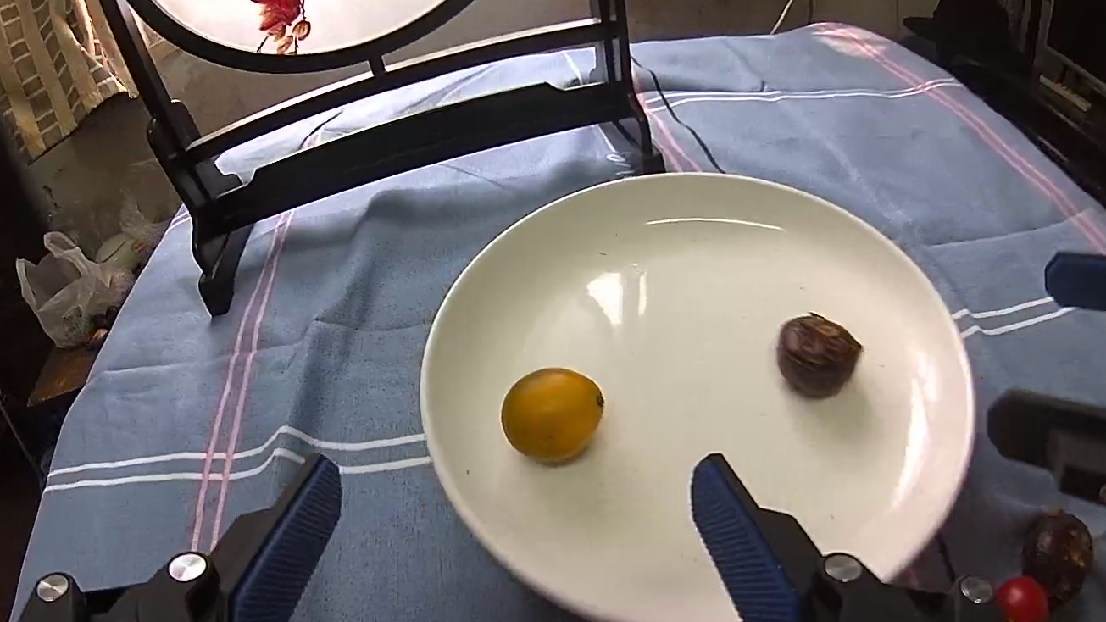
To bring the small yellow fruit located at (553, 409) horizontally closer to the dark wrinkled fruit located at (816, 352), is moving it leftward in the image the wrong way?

yes

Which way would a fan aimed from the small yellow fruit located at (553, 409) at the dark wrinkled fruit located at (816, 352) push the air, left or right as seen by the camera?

right

